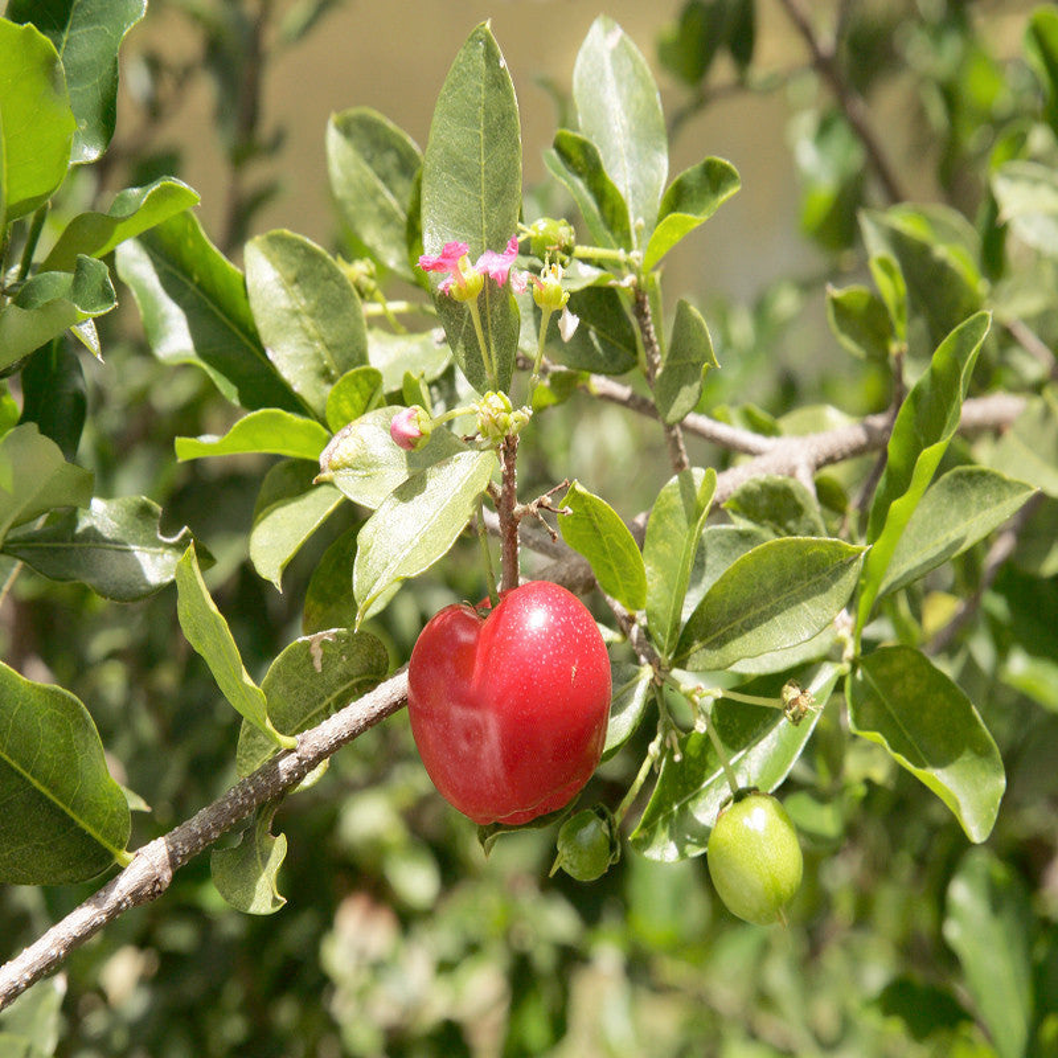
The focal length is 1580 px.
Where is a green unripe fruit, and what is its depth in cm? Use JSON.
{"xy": [755, 858], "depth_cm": 15.0}
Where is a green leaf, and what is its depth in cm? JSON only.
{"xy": [475, 196], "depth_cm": 15.4}
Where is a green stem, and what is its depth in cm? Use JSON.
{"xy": [487, 554], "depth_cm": 14.9}
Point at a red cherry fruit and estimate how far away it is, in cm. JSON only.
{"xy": [511, 702], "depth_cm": 14.3}
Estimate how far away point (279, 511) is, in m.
0.173
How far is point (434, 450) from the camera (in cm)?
14.5
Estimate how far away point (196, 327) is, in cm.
18.2
